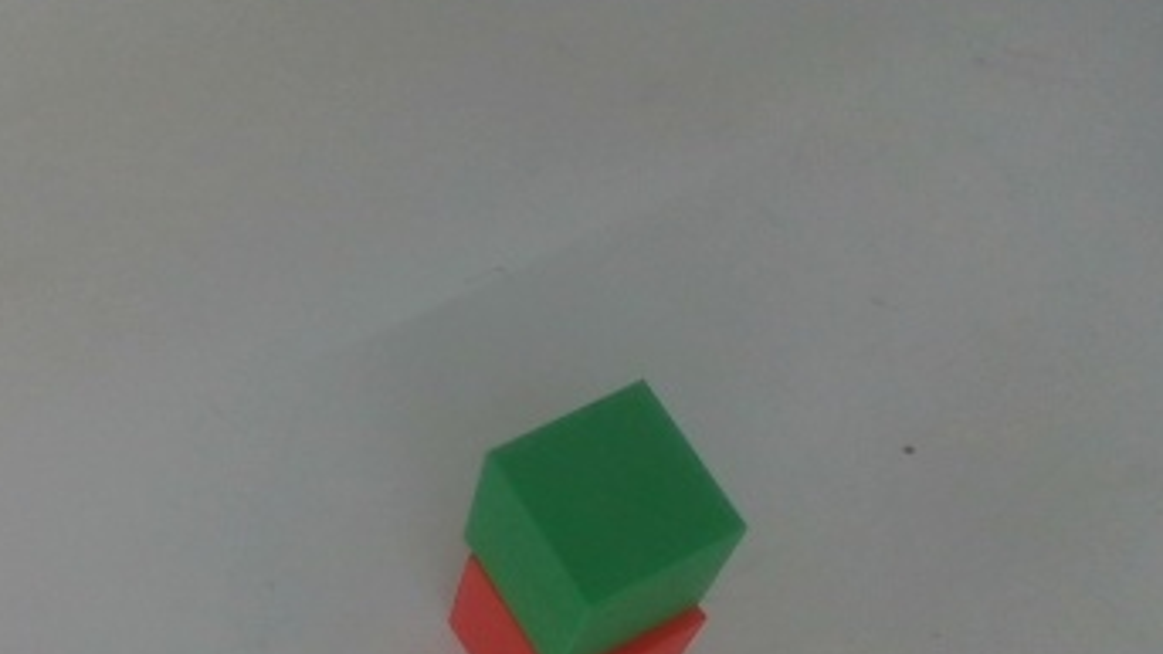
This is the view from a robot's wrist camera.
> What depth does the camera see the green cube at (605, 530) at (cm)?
37.9 centimeters
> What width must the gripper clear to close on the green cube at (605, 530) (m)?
0.064 meters
